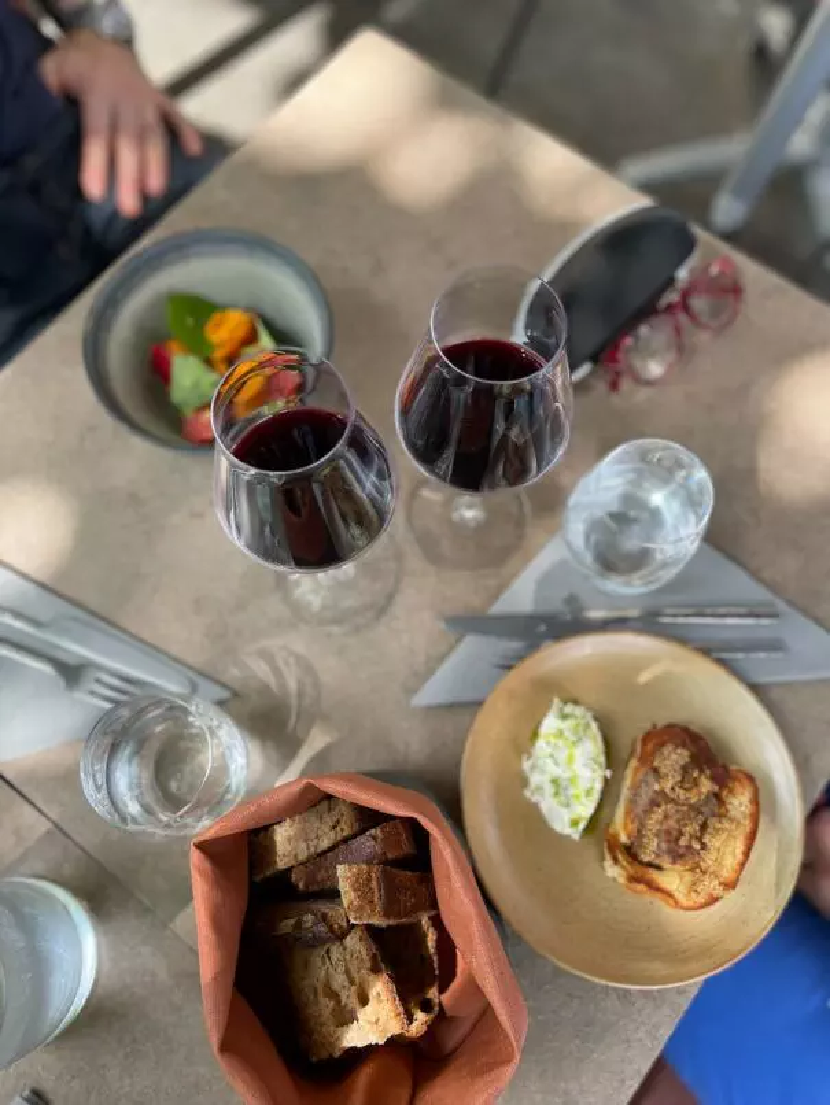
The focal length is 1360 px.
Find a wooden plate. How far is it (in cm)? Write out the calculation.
Pixel: (574, 868)
Endpoints: (579, 638), (670, 983)
Size in the image = sqrt((670 - 579)^2 + (983 - 638)^2) = 357 px
Real size ≈ 20.0 cm
Distance = focal length * real size / size in the image = 1360 * 20.0 / 357 = 76.2 cm
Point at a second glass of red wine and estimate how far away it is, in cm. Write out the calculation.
Pixel: (483, 411)
Endpoints: (458, 565), (508, 269)
Size in the image = sqrt((508 - 458)^2 + (565 - 269)^2) = 300 px
Real size ≈ 16.3 cm
Distance = focal length * real size / size in the image = 1360 * 16.3 / 300 = 73.9 cm
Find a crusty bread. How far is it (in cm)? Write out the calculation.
Pixel: (681, 821)
Endpoints: (679, 908), (682, 725)
Size in the image = sqrt((682 - 679)^2 + (908 - 725)^2) = 183 px
Real size ≈ 10.1 cm
Distance = focal length * real size / size in the image = 1360 * 10.1 / 183 = 75.1 cm
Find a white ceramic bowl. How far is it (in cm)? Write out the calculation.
Pixel: (202, 276)
Endpoints: (87, 369), (301, 259)
Size in the image = sqrt((301 - 87)^2 + (369 - 259)^2) = 241 px
Real size ≈ 14.7 cm
Distance = focal length * real size / size in the image = 1360 * 14.7 / 241 = 83.0 cm
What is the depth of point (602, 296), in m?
0.830
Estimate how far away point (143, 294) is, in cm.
83.2
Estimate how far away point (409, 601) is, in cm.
81.6
